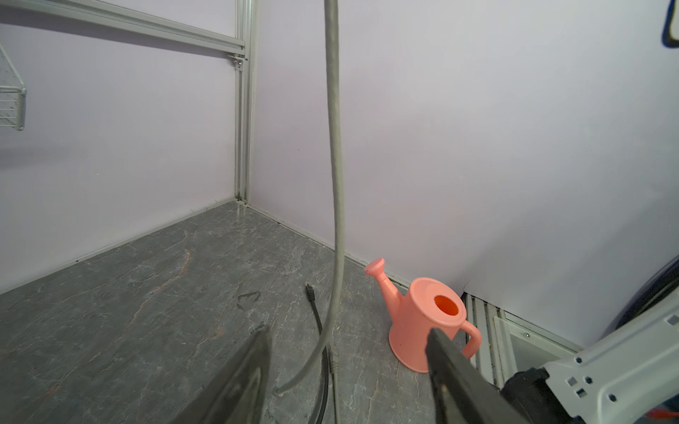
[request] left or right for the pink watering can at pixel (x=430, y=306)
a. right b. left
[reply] a
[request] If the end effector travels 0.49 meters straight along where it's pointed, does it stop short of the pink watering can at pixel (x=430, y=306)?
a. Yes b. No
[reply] b
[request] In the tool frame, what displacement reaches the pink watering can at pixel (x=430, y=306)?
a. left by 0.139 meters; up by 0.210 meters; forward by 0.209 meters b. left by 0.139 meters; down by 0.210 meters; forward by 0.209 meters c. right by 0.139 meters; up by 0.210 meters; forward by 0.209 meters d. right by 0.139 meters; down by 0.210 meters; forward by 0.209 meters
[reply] d
